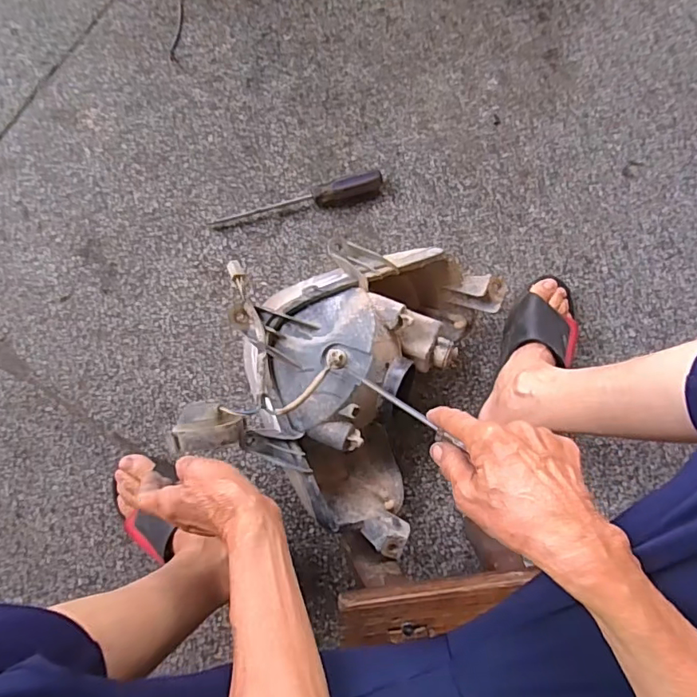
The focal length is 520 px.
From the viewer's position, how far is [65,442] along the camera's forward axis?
0.63 meters

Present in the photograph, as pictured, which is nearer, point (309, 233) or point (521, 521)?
point (521, 521)

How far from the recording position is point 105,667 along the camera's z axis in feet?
1.17

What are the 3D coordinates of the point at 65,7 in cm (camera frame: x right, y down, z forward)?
(-37.7, -45.5, 68.8)

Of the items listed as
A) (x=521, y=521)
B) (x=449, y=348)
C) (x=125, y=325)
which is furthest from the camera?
(x=125, y=325)

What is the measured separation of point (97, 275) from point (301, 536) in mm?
415

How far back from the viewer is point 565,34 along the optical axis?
73.8cm

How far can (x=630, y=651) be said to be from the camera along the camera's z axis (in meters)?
0.28

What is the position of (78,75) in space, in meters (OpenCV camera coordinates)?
(-0.355, -0.359, 0.679)

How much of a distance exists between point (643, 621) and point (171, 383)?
538mm

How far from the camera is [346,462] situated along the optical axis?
619mm

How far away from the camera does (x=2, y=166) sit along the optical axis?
0.66 meters

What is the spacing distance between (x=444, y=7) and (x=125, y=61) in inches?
17.55

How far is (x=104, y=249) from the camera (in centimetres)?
65.5

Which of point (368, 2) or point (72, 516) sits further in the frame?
point (368, 2)

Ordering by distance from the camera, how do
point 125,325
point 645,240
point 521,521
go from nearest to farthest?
point 521,521, point 125,325, point 645,240

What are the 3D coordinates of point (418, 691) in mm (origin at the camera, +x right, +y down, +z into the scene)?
(46, 225, 338)

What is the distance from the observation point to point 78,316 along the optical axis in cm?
64.3

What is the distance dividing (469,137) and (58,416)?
2.117 feet

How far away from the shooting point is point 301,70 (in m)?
0.70

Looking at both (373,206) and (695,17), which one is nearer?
(373,206)

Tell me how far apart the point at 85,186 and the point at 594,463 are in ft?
2.47

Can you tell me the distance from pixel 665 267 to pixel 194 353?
2.126ft
